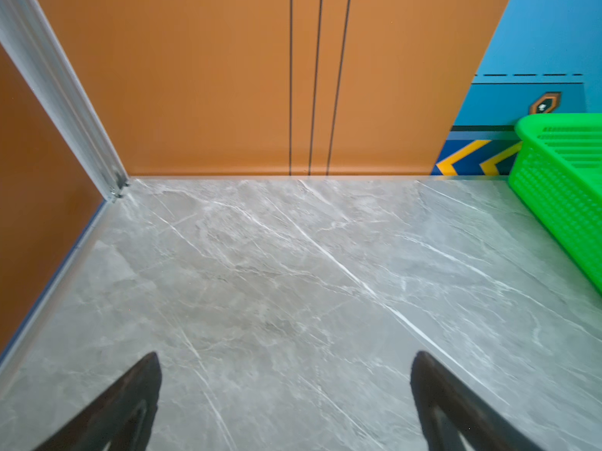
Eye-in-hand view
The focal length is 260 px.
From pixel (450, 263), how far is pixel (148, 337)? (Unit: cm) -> 39.2 centimetres
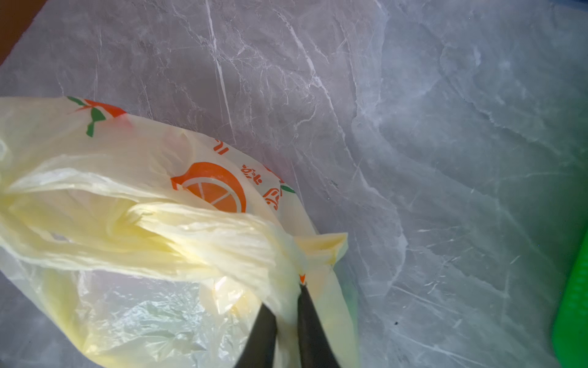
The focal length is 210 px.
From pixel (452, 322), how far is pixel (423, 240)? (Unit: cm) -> 7.5 centimetres
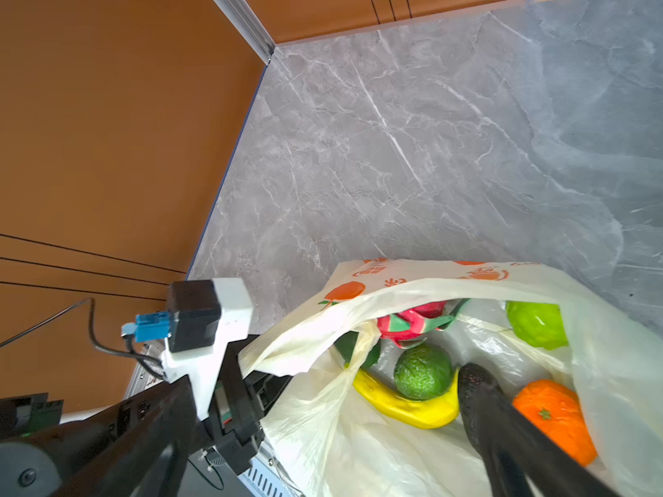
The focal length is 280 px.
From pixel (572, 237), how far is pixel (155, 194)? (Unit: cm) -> 76.6 centimetres
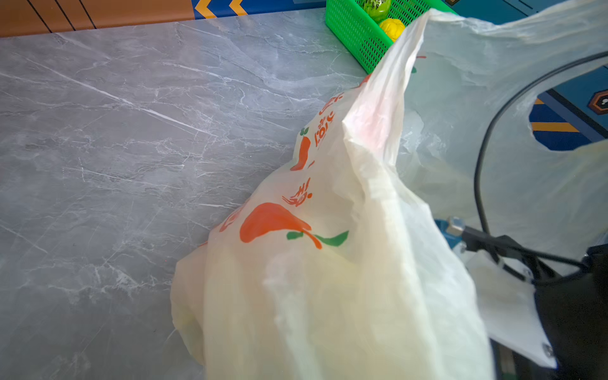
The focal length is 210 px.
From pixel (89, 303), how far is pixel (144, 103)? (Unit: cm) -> 28.2 centimetres
